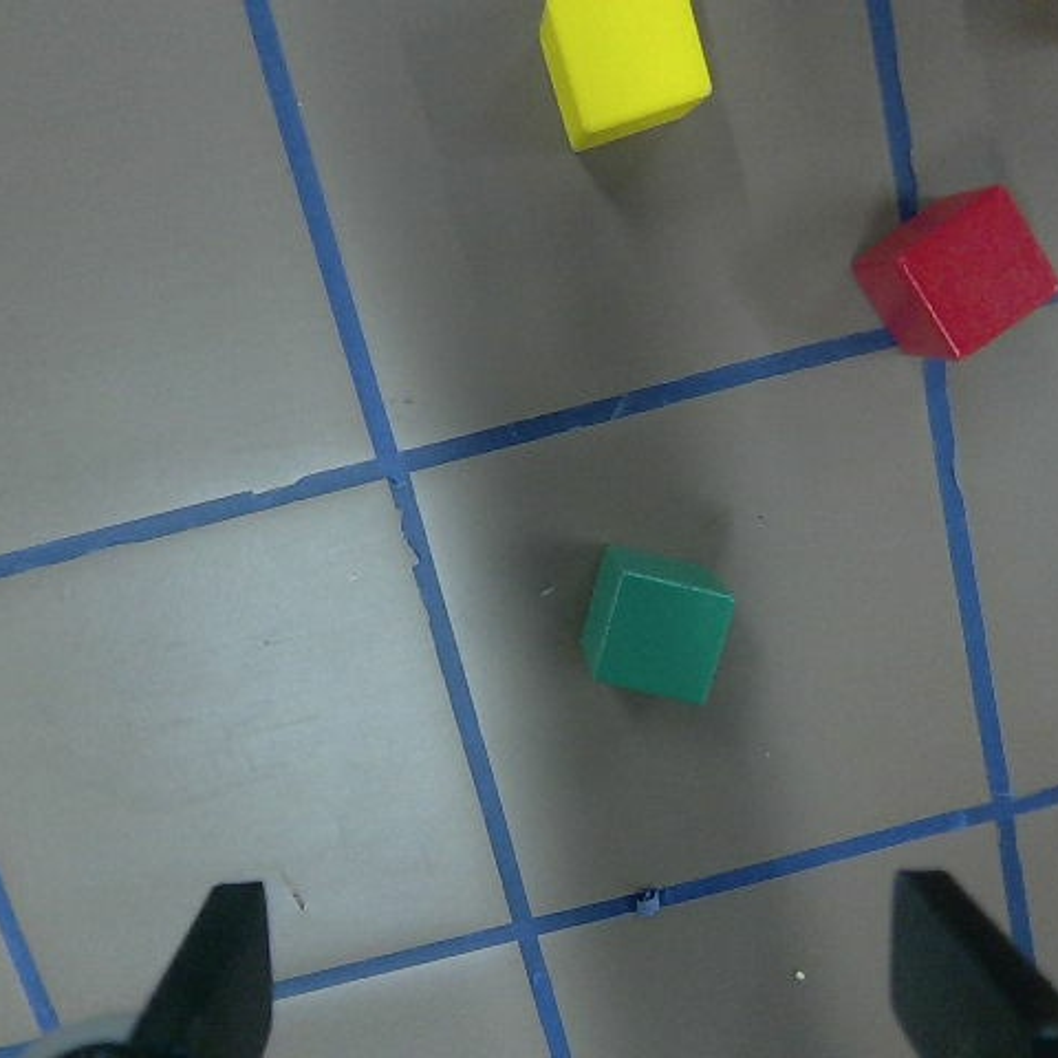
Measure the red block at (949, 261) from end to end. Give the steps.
Real span ≈ 5.7 cm
Endpoints: (919, 216), (997, 334)
Span in pixels = √((997 − 919)² + (334 − 216)²) = 141 px
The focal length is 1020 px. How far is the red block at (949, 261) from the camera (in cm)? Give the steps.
Distance = focal length × real span ÷ span in pixels = 1020 × 5.7 ÷ 141 = 41.2 cm
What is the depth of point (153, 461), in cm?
44.5
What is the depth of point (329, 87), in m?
0.414
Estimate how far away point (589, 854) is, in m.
0.495
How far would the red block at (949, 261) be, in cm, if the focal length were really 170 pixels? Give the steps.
Distance = focal length × real span ÷ span in pixels = 170 × 5.7 ÷ 141 = 6.9 cm
